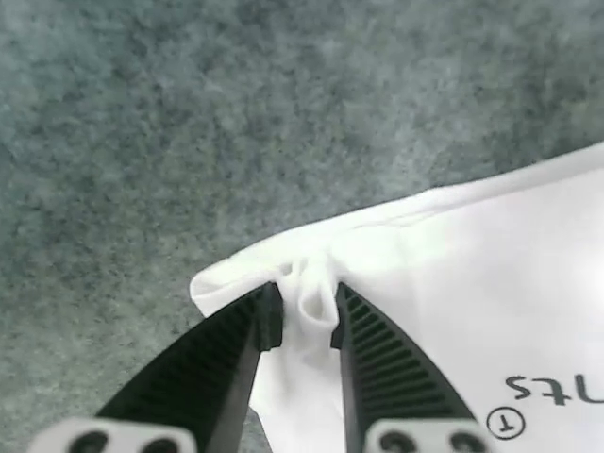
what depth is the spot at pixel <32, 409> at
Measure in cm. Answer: 14.5 cm
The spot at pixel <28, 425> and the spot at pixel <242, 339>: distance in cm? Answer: 10.3 cm
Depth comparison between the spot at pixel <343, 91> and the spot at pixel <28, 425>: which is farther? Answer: the spot at pixel <28, 425>
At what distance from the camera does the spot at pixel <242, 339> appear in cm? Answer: 10.3 cm
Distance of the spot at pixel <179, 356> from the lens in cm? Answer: 9.5 cm
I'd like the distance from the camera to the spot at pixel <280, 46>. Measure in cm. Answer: 9.4 cm
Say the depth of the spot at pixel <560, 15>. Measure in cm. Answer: 9.0 cm
